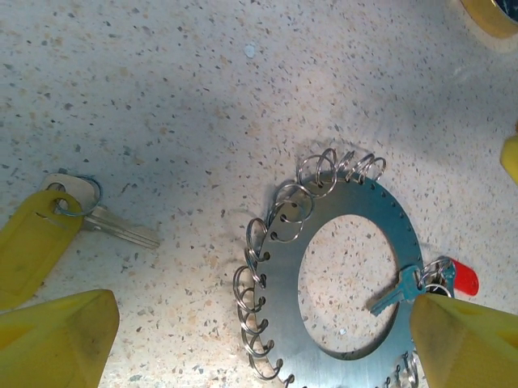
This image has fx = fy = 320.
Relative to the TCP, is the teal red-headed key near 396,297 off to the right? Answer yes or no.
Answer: yes
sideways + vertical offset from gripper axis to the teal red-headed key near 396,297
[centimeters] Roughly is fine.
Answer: right: 9 centimeters and down: 8 centimeters
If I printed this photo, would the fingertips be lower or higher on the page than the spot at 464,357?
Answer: higher
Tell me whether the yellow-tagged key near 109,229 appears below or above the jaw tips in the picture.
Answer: above
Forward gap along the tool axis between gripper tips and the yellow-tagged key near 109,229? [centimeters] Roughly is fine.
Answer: 4 centimeters
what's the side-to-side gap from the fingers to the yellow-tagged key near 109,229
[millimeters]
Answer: left: 66 millimeters
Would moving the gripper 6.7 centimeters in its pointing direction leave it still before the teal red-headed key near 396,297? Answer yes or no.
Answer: yes
